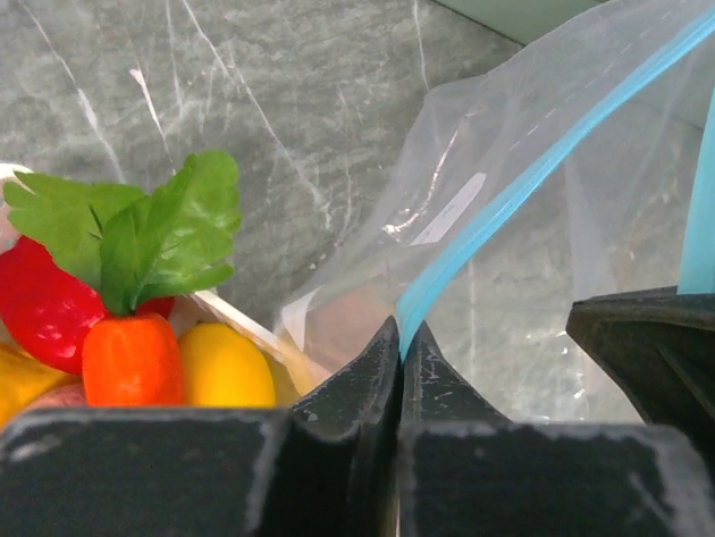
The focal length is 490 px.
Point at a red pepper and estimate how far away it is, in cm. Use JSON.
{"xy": [47, 304], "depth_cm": 24.9}
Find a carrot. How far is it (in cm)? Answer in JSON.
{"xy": [131, 346], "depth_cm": 23.3}
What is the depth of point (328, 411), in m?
0.079
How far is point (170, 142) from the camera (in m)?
0.355
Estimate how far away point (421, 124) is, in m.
0.413
